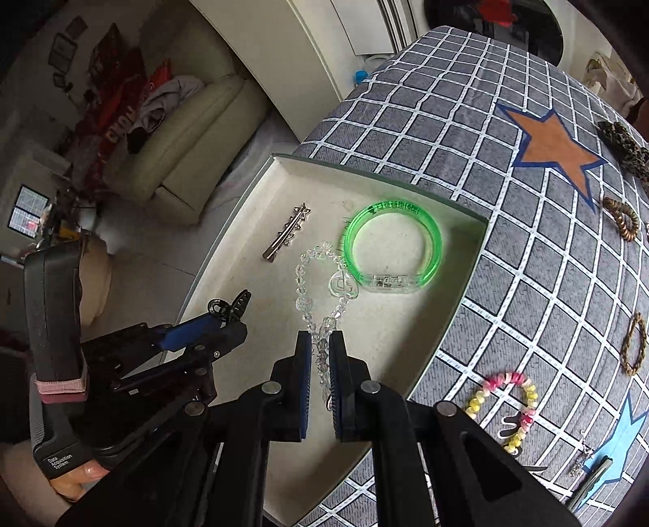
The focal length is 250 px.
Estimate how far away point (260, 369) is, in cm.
20.9
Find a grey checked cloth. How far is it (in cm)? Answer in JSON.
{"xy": [507, 202], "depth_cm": 16.5}
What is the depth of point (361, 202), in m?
0.21
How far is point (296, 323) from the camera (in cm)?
20.8
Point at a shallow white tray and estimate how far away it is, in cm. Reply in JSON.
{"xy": [409, 324], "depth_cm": 17.4}
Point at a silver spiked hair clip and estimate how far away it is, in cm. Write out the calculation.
Pixel: (286, 237)
Endpoints: (268, 261), (306, 206)
Apparent size = √((306 − 268)² + (261 − 206)²) = 67 px
Actual size ≈ 6.3 cm
Distance = focal length × actual size / apparent size = 250 × 6.3 / 67 = 23.5 cm
